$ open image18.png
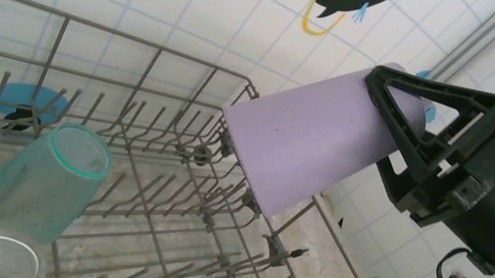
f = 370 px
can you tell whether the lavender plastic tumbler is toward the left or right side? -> Right.
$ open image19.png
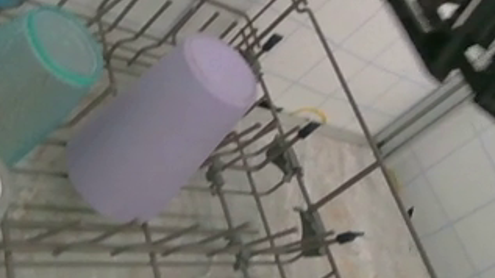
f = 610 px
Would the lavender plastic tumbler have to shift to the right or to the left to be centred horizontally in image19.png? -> Right.
